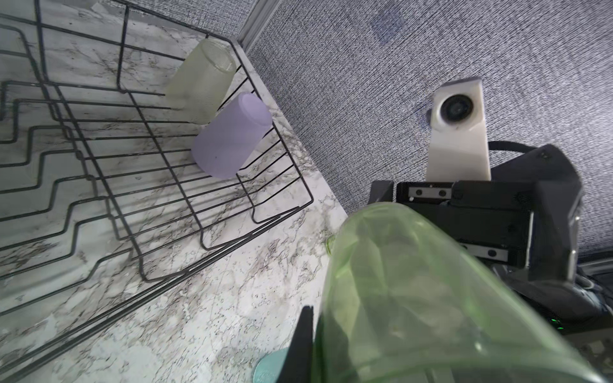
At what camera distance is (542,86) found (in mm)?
468

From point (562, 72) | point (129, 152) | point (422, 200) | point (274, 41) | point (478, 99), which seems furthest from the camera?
point (274, 41)

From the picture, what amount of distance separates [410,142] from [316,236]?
14.58 inches

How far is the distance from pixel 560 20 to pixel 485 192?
545 millimetres

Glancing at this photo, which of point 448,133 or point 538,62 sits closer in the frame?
point 448,133

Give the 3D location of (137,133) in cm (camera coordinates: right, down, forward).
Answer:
(-27.9, -9.2, 33.4)

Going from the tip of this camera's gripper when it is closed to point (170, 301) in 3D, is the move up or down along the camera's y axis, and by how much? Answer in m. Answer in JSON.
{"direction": "down", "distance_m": 0.078}

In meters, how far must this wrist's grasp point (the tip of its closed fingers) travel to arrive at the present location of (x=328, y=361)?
0.03

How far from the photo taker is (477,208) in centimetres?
17.3

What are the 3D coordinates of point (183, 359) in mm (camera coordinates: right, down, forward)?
(-166, 190, 267)

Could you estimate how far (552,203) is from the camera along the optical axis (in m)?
0.13

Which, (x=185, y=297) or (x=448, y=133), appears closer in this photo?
(x=448, y=133)

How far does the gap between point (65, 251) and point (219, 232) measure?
0.17 metres

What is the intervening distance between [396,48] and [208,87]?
47.6 centimetres

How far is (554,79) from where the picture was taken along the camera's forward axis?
45.7 cm

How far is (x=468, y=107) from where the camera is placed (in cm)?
16.4

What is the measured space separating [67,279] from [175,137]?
0.773 feet

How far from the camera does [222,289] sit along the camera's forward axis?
333mm

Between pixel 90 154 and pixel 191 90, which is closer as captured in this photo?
pixel 90 154

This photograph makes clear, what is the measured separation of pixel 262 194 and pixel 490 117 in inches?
22.71

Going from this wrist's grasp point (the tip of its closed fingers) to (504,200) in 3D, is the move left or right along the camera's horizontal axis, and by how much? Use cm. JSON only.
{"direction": "right", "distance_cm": 14.4}

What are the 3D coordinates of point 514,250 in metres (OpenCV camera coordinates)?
(0.151, 0.038, 0.162)

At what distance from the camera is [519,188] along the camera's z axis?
6.16 inches

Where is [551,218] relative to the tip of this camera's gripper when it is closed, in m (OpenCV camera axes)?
(0.130, -0.040, 0.023)

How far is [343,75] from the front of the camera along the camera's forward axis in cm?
62.8

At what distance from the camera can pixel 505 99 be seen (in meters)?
0.50

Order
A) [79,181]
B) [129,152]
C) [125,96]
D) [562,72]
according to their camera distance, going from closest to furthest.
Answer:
[79,181], [129,152], [125,96], [562,72]
